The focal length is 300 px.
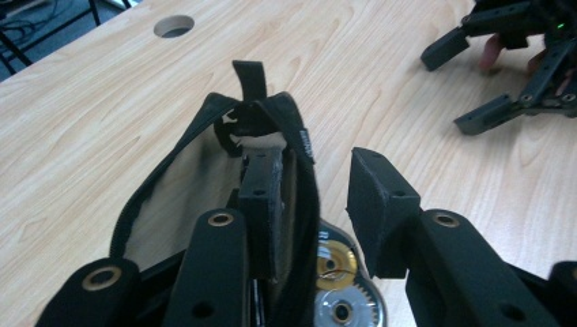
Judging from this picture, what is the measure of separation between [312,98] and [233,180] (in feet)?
0.36

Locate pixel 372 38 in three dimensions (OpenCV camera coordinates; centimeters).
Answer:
(9.4, -13.8, 32.5)

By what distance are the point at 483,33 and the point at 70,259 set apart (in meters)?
0.37

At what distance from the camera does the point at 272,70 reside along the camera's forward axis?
30.3cm

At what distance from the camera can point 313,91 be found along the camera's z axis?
28.2 centimetres

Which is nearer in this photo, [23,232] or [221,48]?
[23,232]

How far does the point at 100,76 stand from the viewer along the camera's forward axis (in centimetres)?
31.1

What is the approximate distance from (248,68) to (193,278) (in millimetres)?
151

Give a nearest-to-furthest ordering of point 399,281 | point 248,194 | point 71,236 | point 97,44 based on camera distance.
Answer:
point 248,194
point 399,281
point 71,236
point 97,44

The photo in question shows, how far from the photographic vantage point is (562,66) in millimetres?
202

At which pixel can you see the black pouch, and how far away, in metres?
[204, 164], 0.242 metres

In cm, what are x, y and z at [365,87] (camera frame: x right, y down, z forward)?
(7.5, -7.2, 28.2)

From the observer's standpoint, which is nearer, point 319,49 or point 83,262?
point 83,262

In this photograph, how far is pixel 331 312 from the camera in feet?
0.53

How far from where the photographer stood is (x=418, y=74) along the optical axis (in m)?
0.29

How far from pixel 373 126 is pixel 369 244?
0.610 ft

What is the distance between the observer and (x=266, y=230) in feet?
0.26

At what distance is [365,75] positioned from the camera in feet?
0.96
